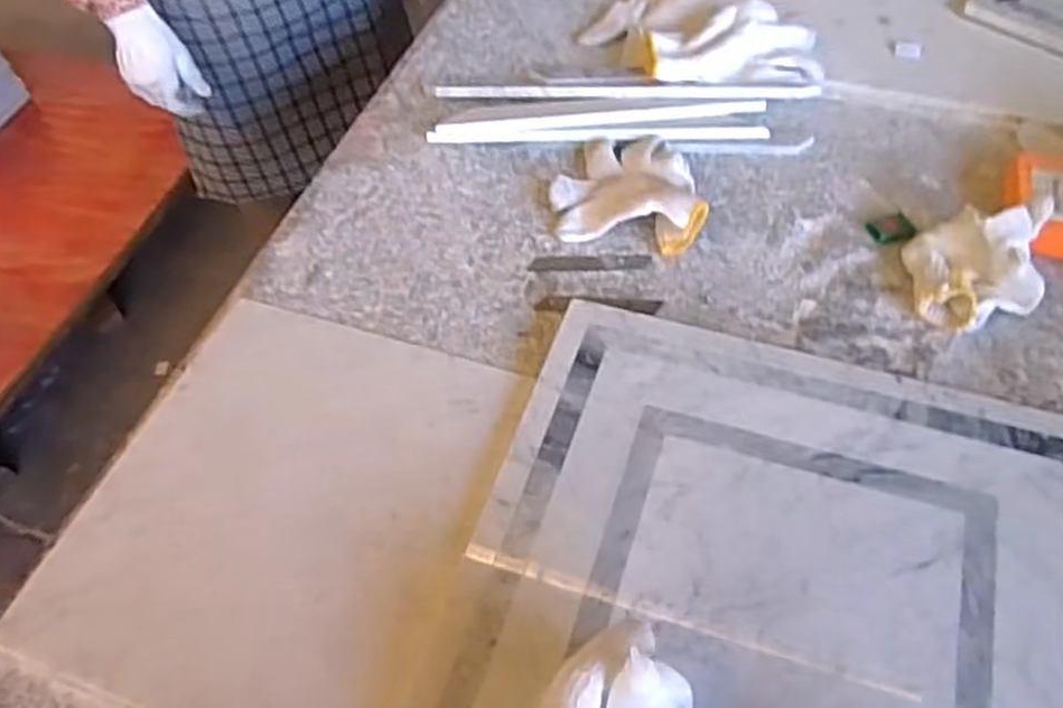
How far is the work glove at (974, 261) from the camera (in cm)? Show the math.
Edge pixels: (903, 269), (1038, 269)
Real span ~ 10.4 cm
Apparent span = 1038 - 903 = 135 px
Focal length ~ 820 px
Depth = focal length * real span / apparent span = 820 * 10.4 / 135 = 63.2 cm
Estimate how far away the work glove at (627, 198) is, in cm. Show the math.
Edge pixels: (548, 203), (707, 204)
Real span ~ 13.7 cm
Apparent span = sqrt((707 - 548)**2 + (204 - 203)**2) = 159 px
Depth = focal length * real span / apparent span = 820 * 13.7 / 159 = 70.7 cm
